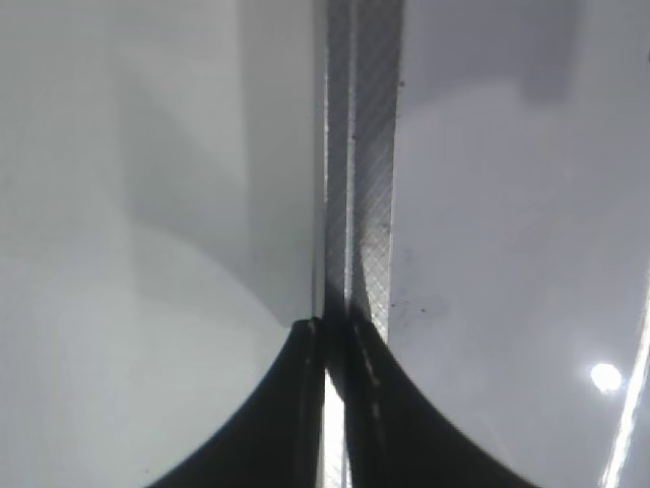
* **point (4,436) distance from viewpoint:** 0.13 m.
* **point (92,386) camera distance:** 0.13 m.
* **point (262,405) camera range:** 0.08 m.
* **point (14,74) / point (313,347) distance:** 0.08 m.
